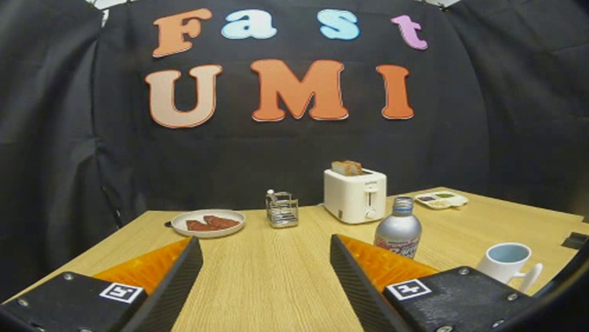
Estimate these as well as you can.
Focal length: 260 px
Q: So is the surface at 133,134 further from the camera than 190 centimeters, would you say? Format: JSON
A: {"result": false}
Q: Point to a silver bottle. Format: JSON
A: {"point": [398, 228]}
Q: Point to a white toaster. Format: JSON
A: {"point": [354, 194]}
Q: If you stretched a string from the surface at 325,307 straight to the small white dish at 440,200, how long would it be, in cm? Format: JSON
A: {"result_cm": 59}
Q: Locate a wooden table with one point. Format: JSON
A: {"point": [267, 297]}
